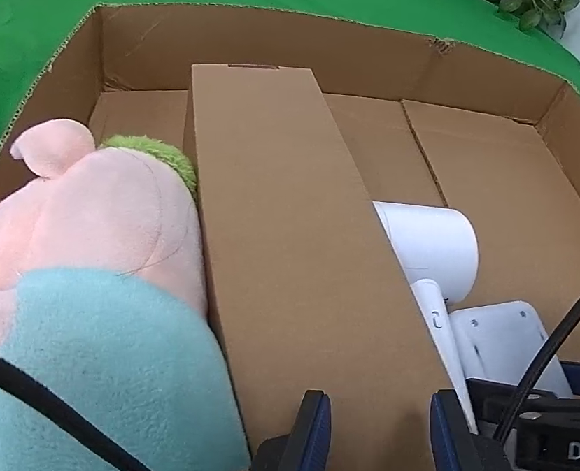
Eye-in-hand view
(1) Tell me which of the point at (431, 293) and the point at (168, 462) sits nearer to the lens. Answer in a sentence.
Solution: Comparing the point at (431, 293) with the point at (168, 462), the nearer to the camera is the point at (168, 462).
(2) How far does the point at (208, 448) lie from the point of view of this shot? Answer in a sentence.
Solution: The estimated depth of the point at (208, 448) from the camera is 0.105 m.
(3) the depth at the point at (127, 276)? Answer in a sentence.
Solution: The estimated depth of the point at (127, 276) from the camera is 0.126 m.
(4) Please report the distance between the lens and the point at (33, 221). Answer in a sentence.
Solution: The point at (33, 221) lies at roughly 0.130 m from the camera.
